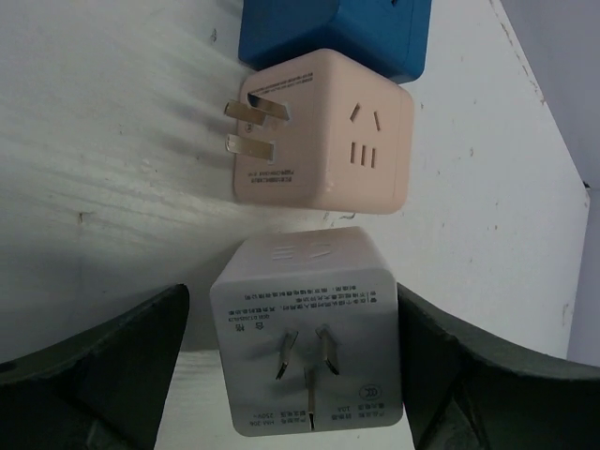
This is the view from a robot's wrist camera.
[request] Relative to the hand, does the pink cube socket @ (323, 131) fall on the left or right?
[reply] right
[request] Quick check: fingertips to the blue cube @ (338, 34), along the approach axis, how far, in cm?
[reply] 5.5 cm
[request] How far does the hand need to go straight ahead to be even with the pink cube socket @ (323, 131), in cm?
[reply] 2.8 cm
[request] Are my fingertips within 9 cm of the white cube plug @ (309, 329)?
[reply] yes
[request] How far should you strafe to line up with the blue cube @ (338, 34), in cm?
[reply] 2.0 cm to the right
